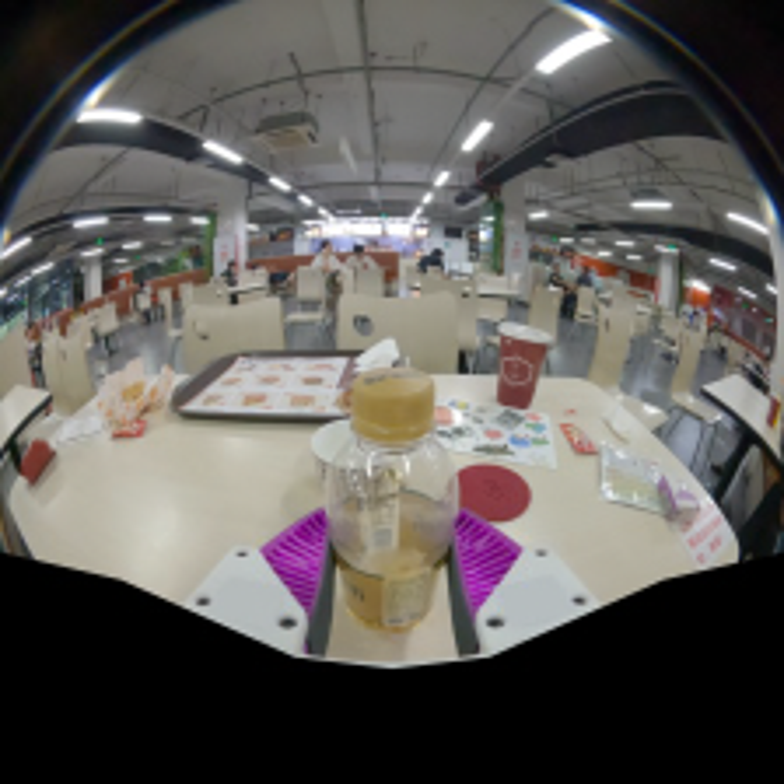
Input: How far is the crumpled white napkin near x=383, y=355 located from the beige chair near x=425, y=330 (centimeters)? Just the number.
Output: 28.2
